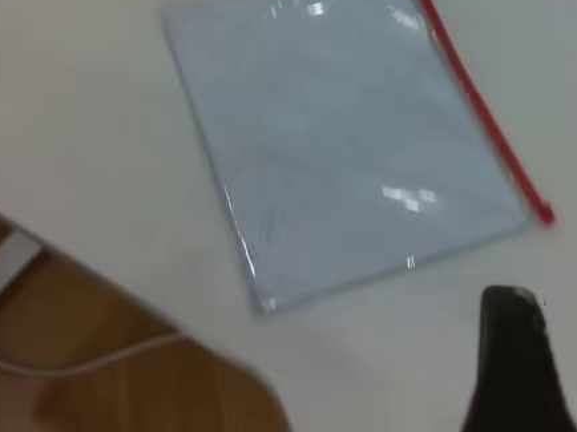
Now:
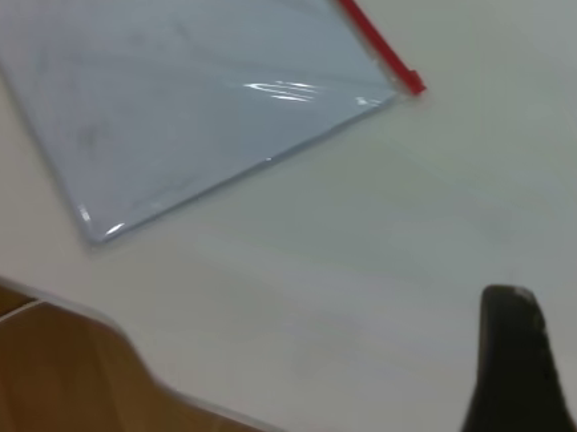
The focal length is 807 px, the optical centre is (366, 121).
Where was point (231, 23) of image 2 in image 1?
[394, 140]
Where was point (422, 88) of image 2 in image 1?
[552, 219]
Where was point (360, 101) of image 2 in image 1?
[495, 223]
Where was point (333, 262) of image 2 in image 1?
[453, 363]
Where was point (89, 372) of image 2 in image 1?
[209, 413]
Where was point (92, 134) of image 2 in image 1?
[272, 219]
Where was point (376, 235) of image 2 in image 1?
hidden
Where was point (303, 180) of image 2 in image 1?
[437, 286]
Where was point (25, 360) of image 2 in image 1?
[157, 391]
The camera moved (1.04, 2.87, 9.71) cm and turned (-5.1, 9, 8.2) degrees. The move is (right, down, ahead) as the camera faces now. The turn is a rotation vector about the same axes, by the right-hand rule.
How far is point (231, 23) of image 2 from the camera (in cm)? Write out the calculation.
Same point in image 1: (394, 140)
Lens distortion: small
With the camera's turn undone = (394, 140) rotated by (5.1, -9, -8.2) degrees = (264, 73)
Disparity in y = 73 - 23 = 50 px
Pixels from centre = 73 - 121 = -48 px
Depth = (focal length · move down - pixels from centre · move ahead) / disparity = (807 · 2.87 - (-48) · 9.71) / 50 = (2316.09 - (-466.08)) / 50 = 2782.17 / 50 = 55.6 cm
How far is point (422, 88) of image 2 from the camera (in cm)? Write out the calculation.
Same point in image 1: (552, 219)
Lens distortion: small
With the camera's turn undone = (552, 219) rotated by (5.1, -9, -8.2) degrees = (428, 128)
Disparity in y = 128 - 88 = 40 px
Pixels from centre = 128 - 121 = 7 px
Depth = (focal length · move down - pixels from centre · move ahead) / disparity = (807 · 2.87 - 7 · 9.71) / 40 = (2316.09 - 67.97) / 40 = 2248.12 / 40 = 56.2 cm
